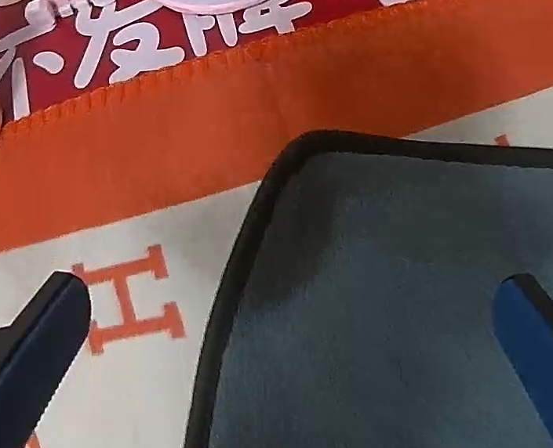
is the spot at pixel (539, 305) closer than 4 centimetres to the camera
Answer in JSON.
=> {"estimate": false}
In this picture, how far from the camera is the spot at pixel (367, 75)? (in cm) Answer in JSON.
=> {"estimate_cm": 23.2}
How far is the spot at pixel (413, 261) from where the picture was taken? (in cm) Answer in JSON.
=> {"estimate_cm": 19.4}
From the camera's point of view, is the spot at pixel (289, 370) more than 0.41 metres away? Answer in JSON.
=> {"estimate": false}
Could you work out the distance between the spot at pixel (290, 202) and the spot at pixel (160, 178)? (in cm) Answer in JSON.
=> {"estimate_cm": 6.6}
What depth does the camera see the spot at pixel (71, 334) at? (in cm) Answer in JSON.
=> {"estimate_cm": 10.4}
